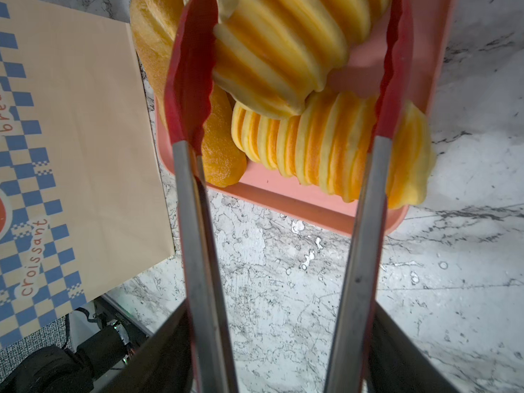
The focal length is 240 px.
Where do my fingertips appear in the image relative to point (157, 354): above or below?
above
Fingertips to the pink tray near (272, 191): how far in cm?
13.7cm
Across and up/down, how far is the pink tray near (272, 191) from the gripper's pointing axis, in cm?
0.5cm to the left and 3.1cm down
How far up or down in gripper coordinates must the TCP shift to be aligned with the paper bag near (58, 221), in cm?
5.2cm down
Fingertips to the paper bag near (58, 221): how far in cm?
24.3cm
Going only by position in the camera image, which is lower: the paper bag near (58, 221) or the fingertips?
the fingertips
